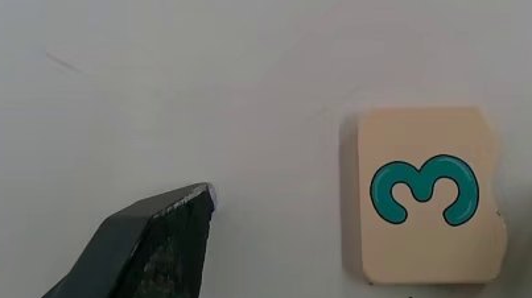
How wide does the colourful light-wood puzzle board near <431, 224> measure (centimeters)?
2.6 cm.
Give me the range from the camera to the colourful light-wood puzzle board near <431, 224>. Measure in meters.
0.100 m.
